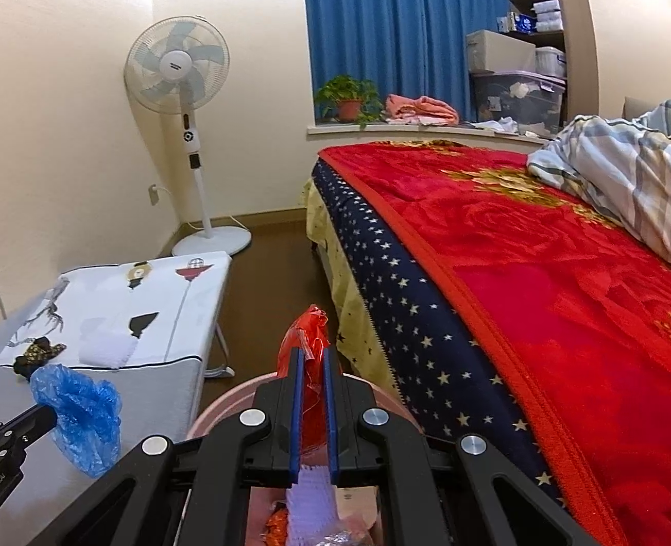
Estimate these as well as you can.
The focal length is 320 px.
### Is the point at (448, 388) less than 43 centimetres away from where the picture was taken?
yes

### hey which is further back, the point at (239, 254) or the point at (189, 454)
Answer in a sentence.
It would be the point at (239, 254).

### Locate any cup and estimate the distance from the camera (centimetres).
I can't see the cup here.

